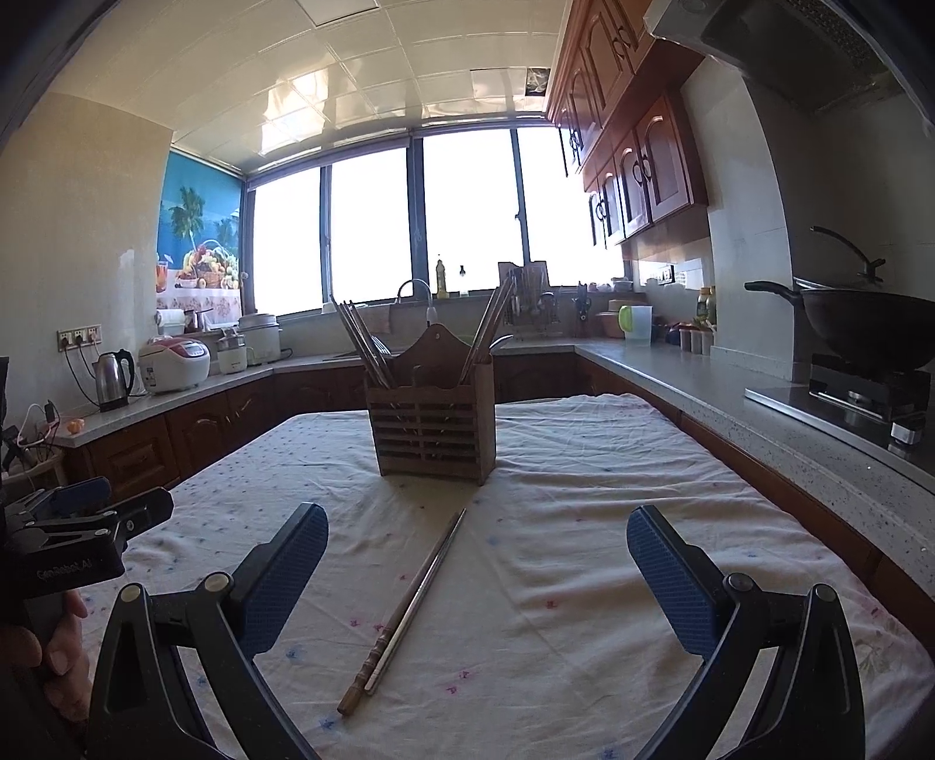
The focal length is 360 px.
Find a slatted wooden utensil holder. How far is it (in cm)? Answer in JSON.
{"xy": [433, 425], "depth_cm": 41.1}
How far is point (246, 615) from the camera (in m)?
0.056
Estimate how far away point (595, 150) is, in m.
1.248
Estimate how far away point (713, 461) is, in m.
0.387
